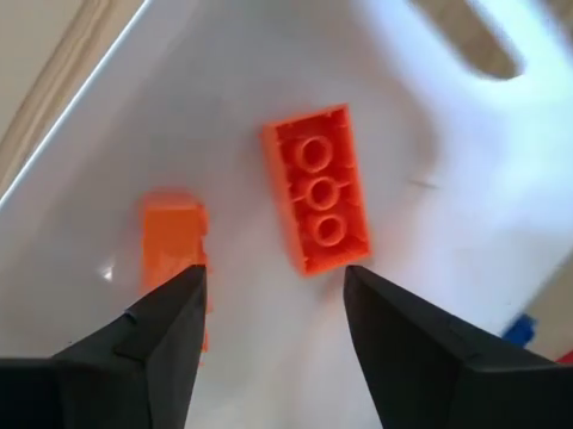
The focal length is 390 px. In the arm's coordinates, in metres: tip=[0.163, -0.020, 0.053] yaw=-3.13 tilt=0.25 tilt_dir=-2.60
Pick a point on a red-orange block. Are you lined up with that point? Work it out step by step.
Red-orange block: pixel (308, 141)
Where the gripper would land: (238, 229)
Offset right in the image: about 0.023 m
Offset up in the image: about 0.039 m
Image right, in the arm's axes = (cos(yaw), sin(yaw)) = (cos(-3.13), sin(-3.13)) = (-1.000, -0.012)
Image up, in the arm's axes = (-sin(yaw), cos(yaw)) = (0.012, -1.000)
Move = offset right * image right + offset up * image up = 0.023 * (-1.000, -0.012) + 0.039 * (0.012, -1.000) = (-0.023, -0.039) m
New position = tip + move = (0.163, -0.020) + (-0.023, -0.039) = (0.140, -0.059) m
Length of the move = sqrt((-0.023)^2 + (-0.039)^2) = 0.045 m
Lined up (within 0.02 m)? 0.045 >= 0.02, so no
